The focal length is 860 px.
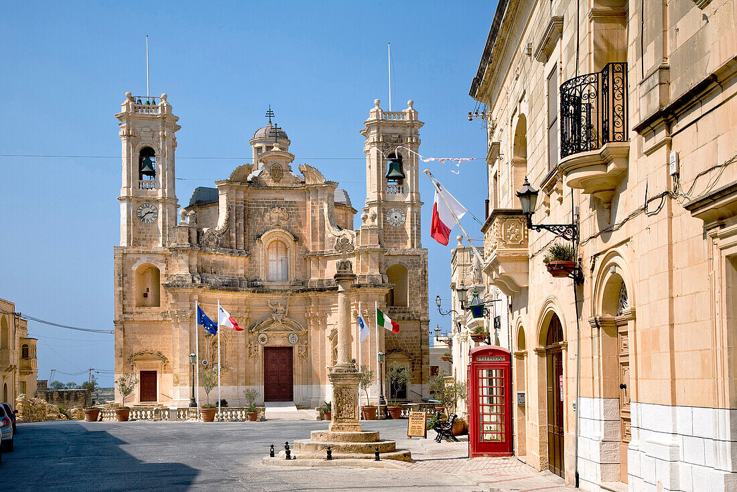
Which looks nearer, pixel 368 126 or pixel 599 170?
pixel 599 170

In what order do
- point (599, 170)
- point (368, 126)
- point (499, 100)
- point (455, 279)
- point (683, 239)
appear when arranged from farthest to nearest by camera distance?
point (368, 126), point (455, 279), point (499, 100), point (599, 170), point (683, 239)

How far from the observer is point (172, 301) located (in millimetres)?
45281

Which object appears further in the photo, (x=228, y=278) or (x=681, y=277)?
(x=228, y=278)

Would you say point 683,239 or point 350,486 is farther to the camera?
point 350,486

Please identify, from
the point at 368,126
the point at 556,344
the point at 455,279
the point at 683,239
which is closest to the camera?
the point at 683,239

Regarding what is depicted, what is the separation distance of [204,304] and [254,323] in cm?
355

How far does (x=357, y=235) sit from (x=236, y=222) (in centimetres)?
683

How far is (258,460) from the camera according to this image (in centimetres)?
2055

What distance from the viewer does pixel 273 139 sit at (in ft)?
188

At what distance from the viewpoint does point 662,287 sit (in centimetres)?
943

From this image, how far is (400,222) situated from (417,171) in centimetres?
331

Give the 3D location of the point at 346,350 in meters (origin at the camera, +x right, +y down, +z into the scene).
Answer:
(-0.57, 2.71, 22.48)

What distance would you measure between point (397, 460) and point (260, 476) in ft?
10.8

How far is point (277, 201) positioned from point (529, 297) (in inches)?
1327

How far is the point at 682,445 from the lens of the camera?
9.05 meters

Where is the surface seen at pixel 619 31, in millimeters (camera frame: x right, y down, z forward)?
(3407, -2906, 11742)

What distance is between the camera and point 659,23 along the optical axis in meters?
9.74

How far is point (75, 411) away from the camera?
161 ft

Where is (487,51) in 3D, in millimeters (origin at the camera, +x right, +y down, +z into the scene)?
(2836, -4642, 20625)

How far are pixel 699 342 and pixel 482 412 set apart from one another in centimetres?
1084

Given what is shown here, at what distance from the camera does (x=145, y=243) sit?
4938cm

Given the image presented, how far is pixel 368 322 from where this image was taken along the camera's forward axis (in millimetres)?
46156
